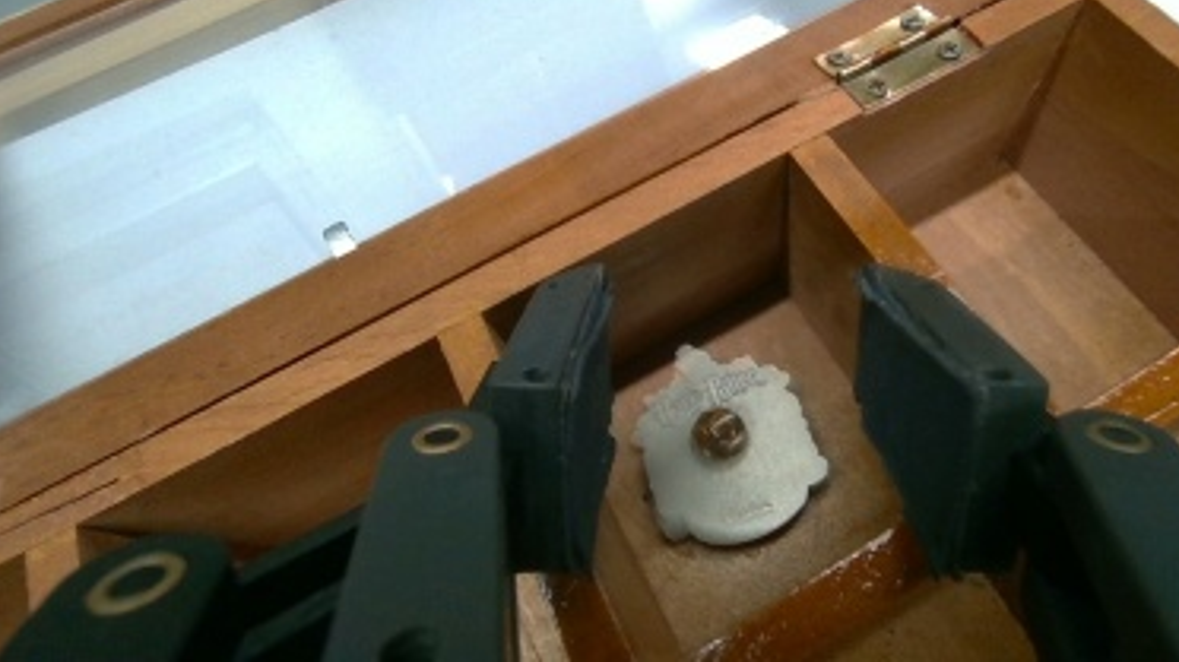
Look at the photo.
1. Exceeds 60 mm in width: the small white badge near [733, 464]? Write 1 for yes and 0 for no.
0
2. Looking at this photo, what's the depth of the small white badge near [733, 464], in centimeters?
13.5 cm
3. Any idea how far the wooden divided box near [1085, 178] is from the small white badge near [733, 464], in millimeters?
95 mm
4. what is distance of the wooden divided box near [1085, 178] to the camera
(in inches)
5.7 in
